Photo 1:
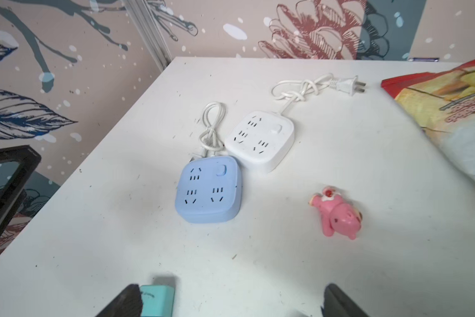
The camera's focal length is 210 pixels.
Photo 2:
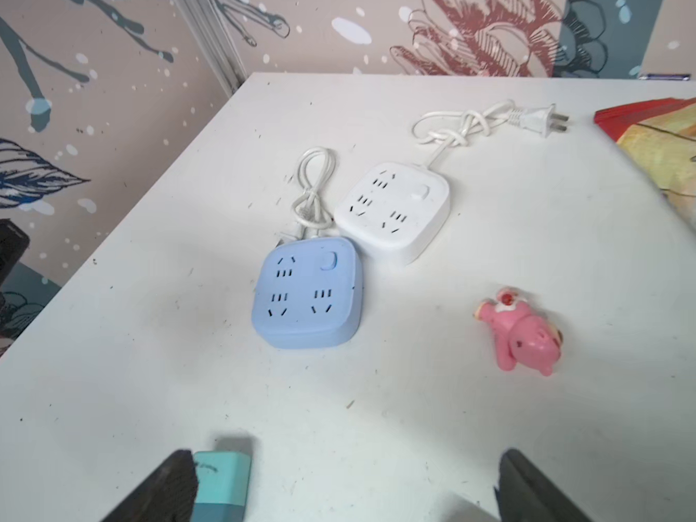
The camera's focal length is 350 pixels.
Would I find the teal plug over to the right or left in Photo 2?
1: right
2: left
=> 2
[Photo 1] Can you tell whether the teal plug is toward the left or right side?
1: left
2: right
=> 1
